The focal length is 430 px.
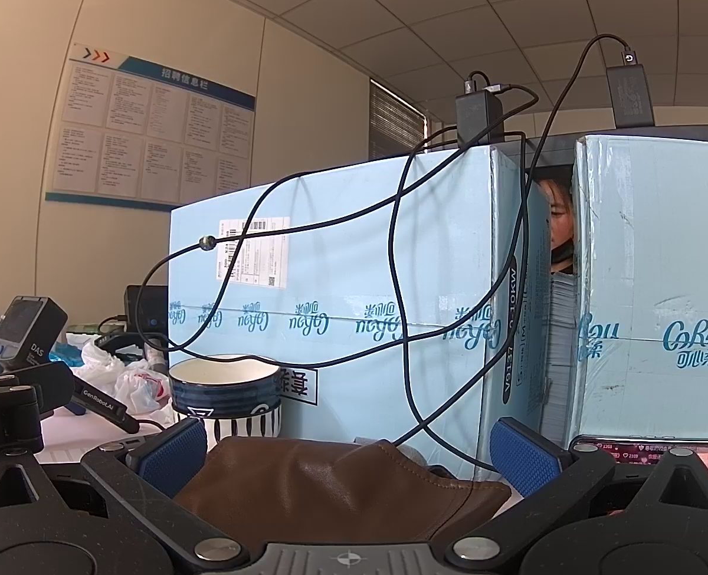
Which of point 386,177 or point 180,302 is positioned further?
point 180,302

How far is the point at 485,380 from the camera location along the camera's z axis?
0.995 ft

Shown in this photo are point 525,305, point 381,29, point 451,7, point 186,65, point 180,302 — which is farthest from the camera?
point 381,29

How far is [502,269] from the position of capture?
0.992 ft

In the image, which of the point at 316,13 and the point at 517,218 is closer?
the point at 517,218

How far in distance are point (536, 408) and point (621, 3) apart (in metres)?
2.69

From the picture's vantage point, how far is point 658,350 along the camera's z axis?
231mm

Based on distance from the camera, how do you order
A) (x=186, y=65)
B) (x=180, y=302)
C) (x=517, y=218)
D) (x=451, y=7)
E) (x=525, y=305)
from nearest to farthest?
(x=517, y=218)
(x=525, y=305)
(x=180, y=302)
(x=186, y=65)
(x=451, y=7)

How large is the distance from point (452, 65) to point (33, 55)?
279.2 cm

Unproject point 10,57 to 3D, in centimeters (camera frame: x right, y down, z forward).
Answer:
(-143.7, -101.2, 124.2)

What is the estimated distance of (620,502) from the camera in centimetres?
7.2

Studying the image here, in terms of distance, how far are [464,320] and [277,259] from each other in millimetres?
218

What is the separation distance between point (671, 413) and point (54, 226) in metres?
1.97

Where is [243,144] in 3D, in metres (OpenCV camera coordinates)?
(-0.609, -0.807, 2.324)

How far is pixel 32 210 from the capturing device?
1.43m

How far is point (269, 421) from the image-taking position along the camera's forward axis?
387mm

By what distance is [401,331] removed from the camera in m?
0.35

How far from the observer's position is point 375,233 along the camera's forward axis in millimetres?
367

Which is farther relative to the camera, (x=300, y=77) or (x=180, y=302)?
(x=300, y=77)

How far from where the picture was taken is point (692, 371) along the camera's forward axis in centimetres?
21.9

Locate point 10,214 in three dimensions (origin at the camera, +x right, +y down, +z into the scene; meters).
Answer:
(-1.362, -0.319, 1.349)

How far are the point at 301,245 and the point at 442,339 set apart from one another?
172mm

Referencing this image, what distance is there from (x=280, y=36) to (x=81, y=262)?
1884mm
